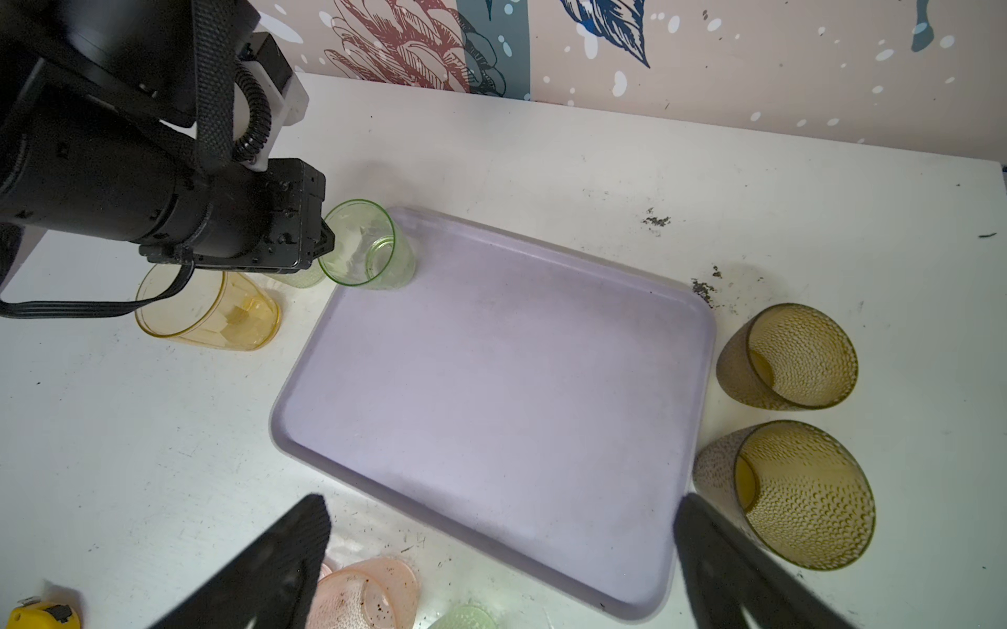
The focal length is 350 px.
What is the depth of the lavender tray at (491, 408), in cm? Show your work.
Actual size ≈ 27.8 cm
Edge pixels: (453, 536), (591, 257)
Apparent size = √((591 − 453)² + (536 − 257)²) = 311 px
Depth = focal length × actual size ÷ apparent size = 350 × 27.8 ÷ 311 = 31.3 cm
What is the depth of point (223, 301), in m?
0.311
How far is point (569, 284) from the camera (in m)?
0.372
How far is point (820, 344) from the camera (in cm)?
27.5
